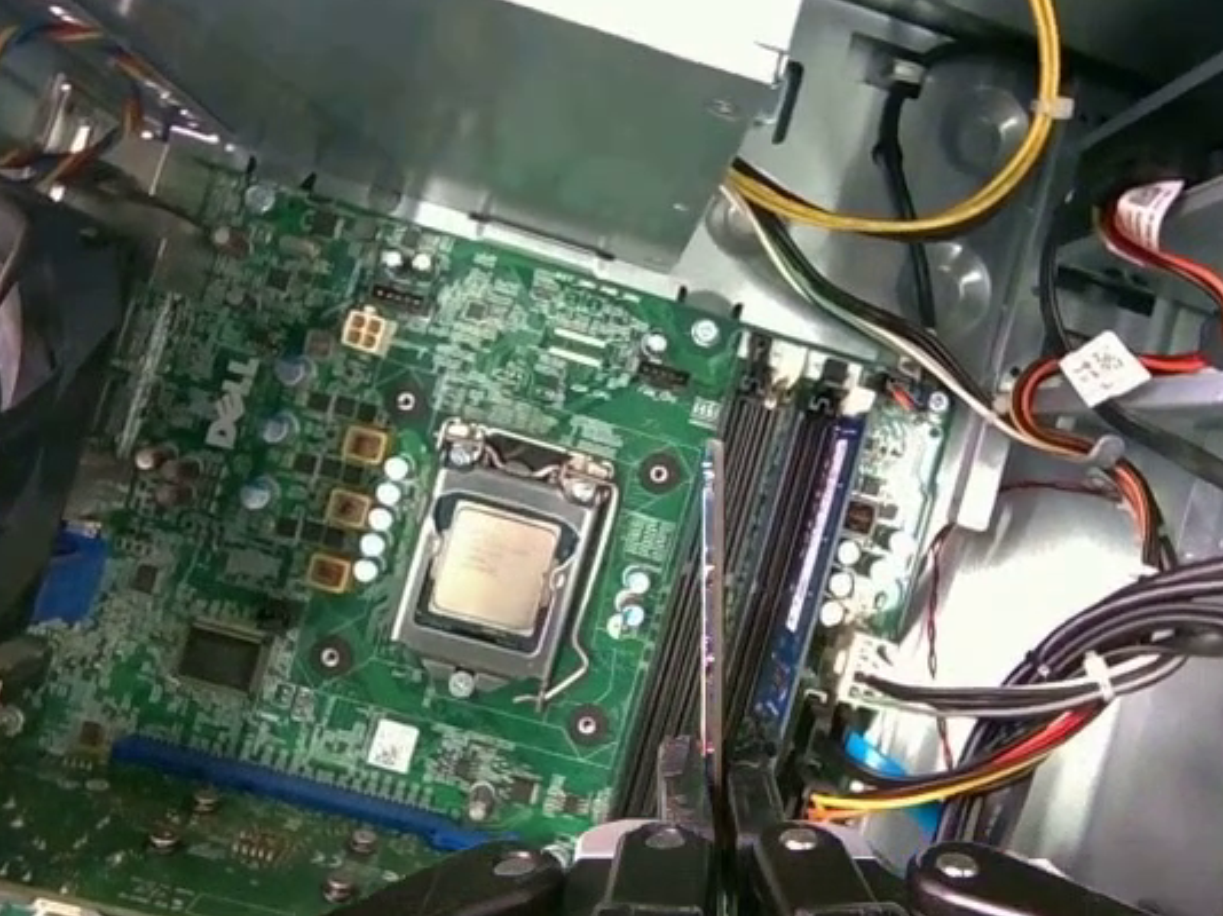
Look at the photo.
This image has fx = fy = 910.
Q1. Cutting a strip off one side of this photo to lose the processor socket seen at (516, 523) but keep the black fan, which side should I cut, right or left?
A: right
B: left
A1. A

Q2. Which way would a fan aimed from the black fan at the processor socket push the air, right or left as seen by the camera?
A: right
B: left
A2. A

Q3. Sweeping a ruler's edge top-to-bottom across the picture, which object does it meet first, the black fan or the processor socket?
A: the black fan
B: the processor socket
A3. A

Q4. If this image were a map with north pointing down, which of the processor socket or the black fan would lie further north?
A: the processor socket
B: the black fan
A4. A

